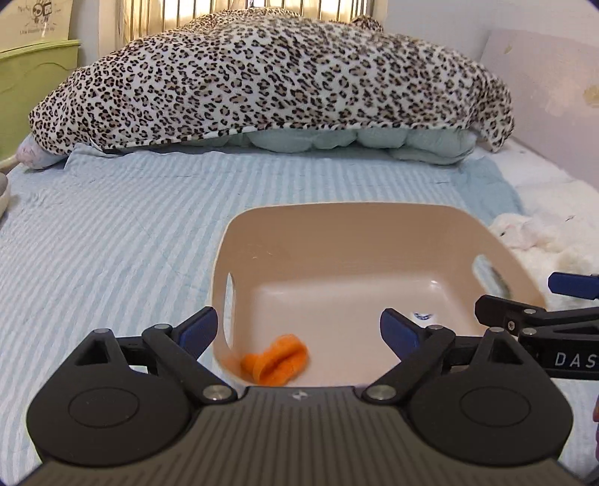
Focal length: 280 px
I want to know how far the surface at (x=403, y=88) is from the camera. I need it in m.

0.586

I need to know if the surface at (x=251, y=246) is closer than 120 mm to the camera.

No.

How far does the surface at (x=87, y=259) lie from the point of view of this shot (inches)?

13.3

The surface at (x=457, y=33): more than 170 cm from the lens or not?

No.

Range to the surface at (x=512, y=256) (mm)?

238

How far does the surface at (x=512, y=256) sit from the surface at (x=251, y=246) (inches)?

11.3

